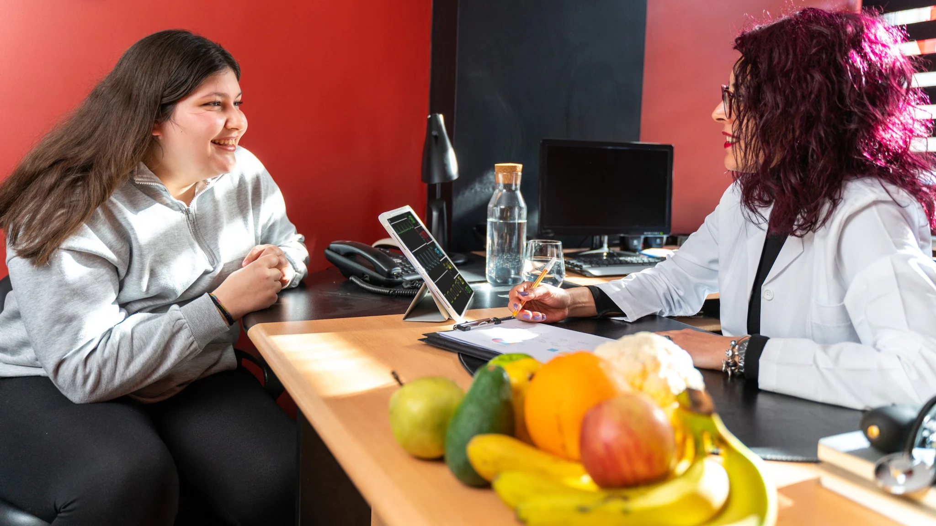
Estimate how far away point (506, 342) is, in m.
1.191
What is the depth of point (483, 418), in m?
0.629
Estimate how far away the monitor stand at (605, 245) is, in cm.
251.4
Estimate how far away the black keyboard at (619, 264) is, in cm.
220.9
